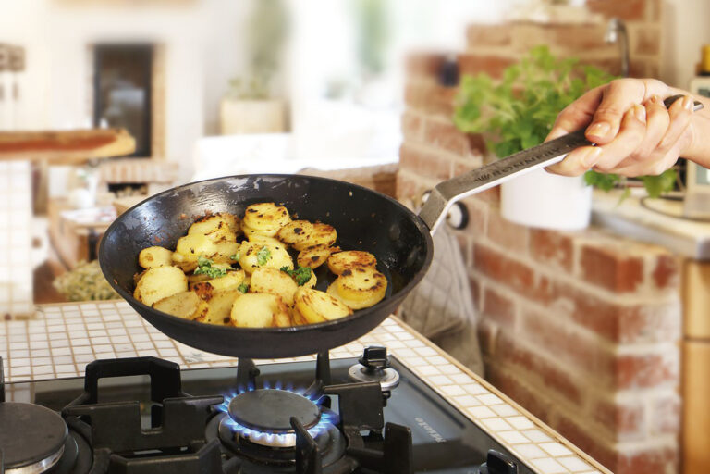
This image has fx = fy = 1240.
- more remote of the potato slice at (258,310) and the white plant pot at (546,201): the white plant pot
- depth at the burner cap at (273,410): 100 centimetres
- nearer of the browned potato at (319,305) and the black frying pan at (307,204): the browned potato
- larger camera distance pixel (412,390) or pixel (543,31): pixel (543,31)
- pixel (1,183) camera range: 191 centimetres
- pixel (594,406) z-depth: 170 centimetres
